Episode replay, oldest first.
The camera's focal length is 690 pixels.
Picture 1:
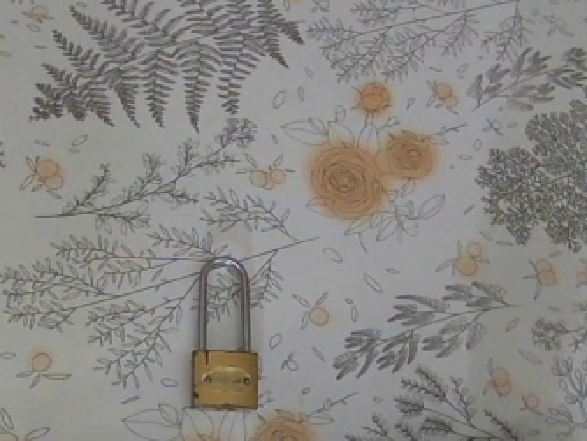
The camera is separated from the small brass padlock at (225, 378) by 298 mm.
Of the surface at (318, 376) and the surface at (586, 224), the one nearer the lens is the surface at (318, 376).
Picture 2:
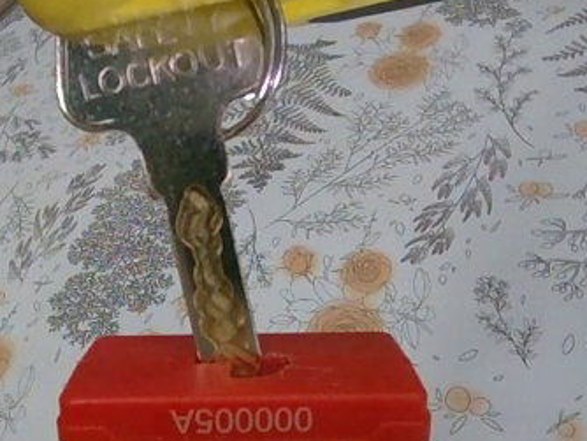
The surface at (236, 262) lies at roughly 78 mm from the camera.
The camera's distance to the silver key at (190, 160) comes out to 76 mm.
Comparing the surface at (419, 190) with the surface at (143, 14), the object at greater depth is the surface at (419, 190).
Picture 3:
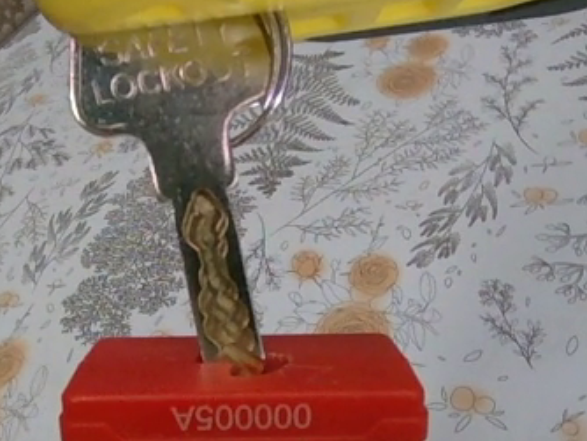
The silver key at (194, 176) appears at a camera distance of 79 mm.
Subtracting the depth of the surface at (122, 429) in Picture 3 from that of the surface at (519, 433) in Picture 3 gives 236 mm.
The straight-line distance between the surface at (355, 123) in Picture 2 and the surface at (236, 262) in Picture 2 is 392 mm.
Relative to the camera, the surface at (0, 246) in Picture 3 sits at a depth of 454 mm.
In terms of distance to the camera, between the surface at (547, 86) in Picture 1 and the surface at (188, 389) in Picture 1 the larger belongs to the surface at (547, 86) in Picture 1.
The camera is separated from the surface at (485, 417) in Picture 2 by 309 mm.
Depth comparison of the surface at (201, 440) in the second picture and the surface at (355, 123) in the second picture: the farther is the surface at (355, 123) in the second picture.
